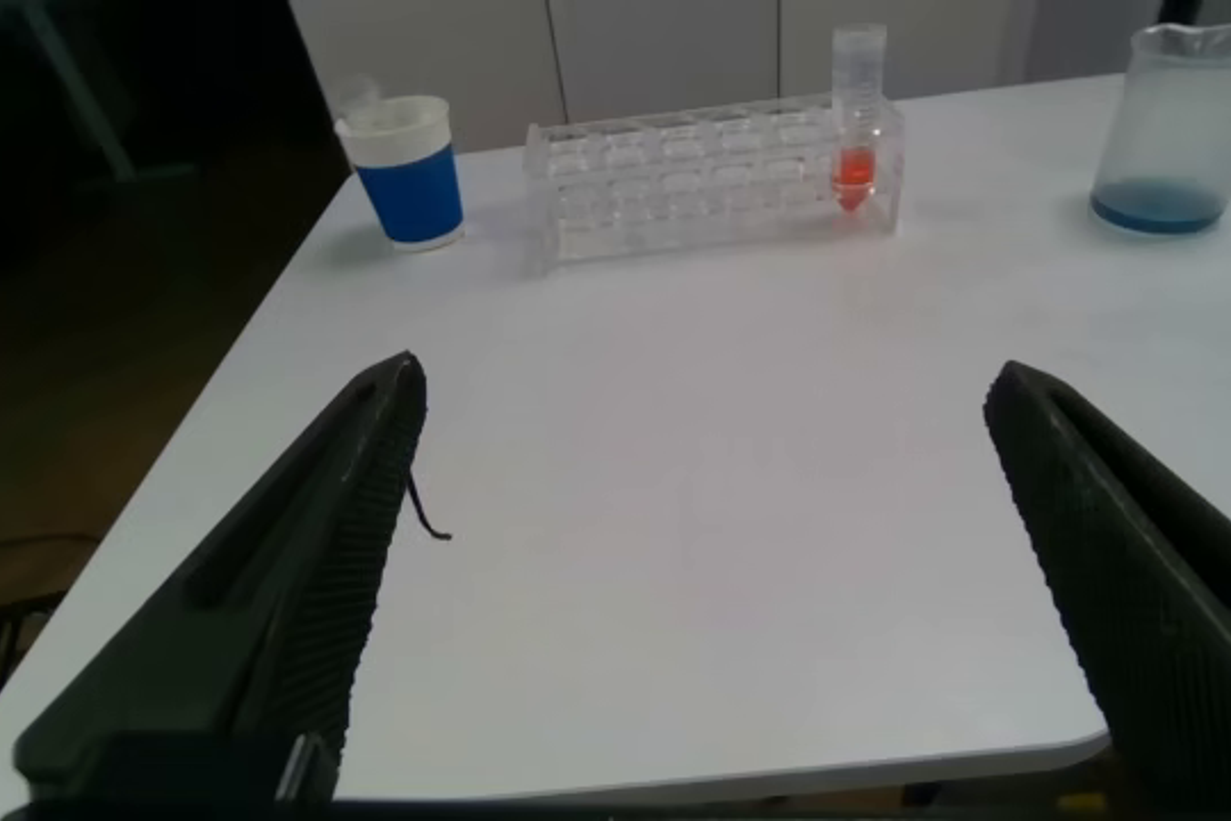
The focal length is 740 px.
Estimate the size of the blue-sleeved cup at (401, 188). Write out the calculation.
Actual size ≈ 11.0 cm
Endpoints: (389, 98), (409, 249)
Size in the image = √((409 − 389)² + (249 − 98)²) = 152 px
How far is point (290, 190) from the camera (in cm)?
268.7
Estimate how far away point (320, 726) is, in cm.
8.0
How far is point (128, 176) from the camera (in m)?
3.000
